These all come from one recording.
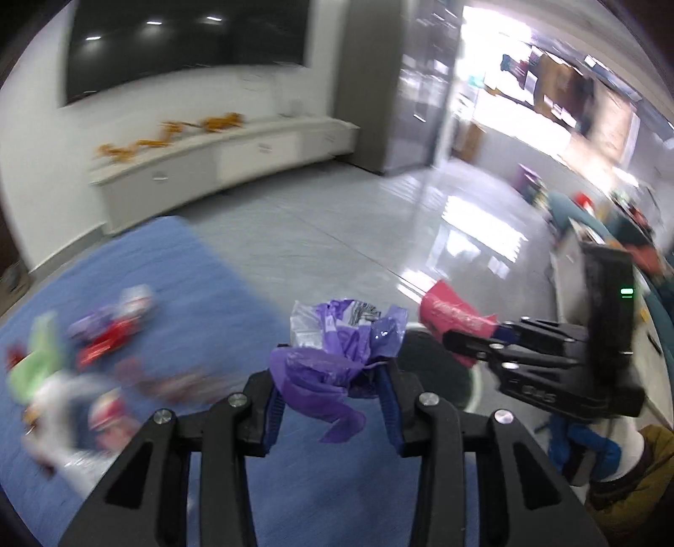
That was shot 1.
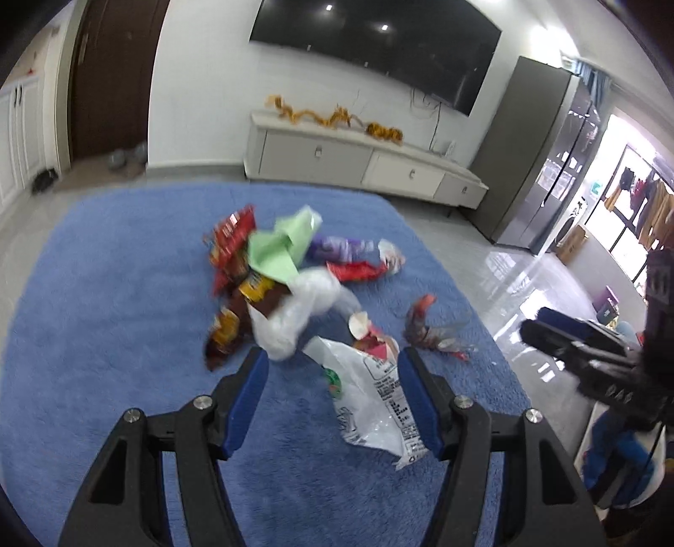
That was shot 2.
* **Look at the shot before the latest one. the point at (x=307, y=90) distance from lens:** 1.54 m
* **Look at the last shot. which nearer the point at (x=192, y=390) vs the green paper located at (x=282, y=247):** The point at (x=192, y=390)
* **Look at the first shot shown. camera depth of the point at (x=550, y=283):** 1.22 m
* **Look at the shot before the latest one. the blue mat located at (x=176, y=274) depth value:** 0.28 m
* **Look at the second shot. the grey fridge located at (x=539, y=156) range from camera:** 1.28 m
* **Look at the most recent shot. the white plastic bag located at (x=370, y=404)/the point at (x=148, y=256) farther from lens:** The point at (x=148, y=256)
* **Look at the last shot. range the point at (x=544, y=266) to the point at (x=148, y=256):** 3.22 m
